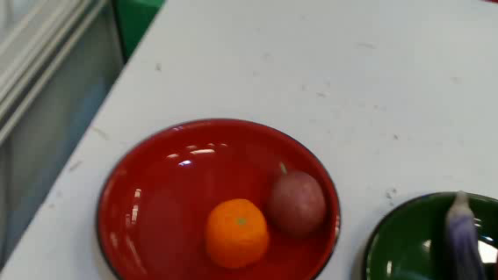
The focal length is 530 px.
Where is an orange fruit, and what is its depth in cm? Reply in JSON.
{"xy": [235, 232], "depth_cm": 50.3}
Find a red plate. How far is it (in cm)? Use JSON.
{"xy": [150, 220], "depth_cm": 56.1}
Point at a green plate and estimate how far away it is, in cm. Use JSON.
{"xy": [400, 273], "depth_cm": 55.0}
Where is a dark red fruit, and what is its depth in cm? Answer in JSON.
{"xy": [298, 204], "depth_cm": 52.8}
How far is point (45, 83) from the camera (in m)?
0.743
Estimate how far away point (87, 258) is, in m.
0.537
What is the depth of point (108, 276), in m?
0.526
